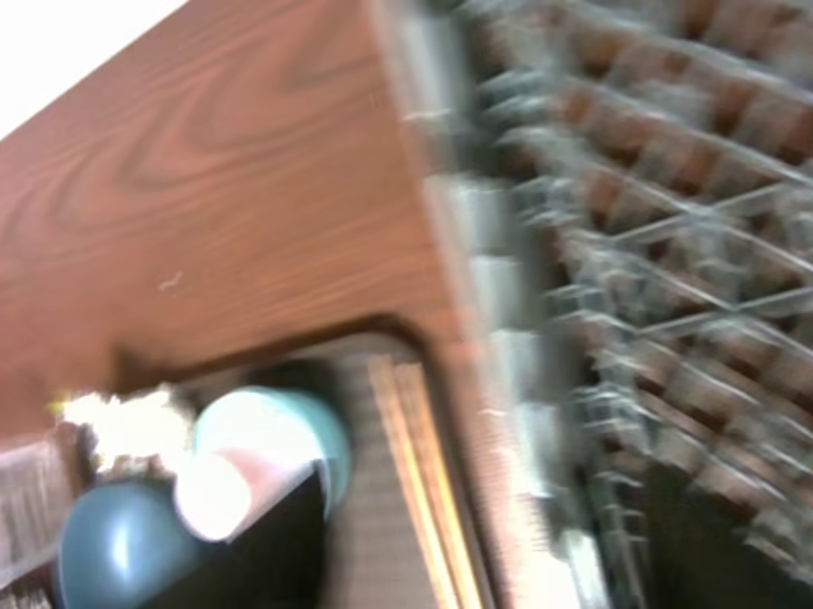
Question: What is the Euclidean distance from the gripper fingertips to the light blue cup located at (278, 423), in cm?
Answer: 33.0 centimeters.

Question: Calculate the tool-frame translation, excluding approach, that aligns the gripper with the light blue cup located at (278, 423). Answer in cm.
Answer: 13.9 centimeters to the left / 17.0 centimeters down.

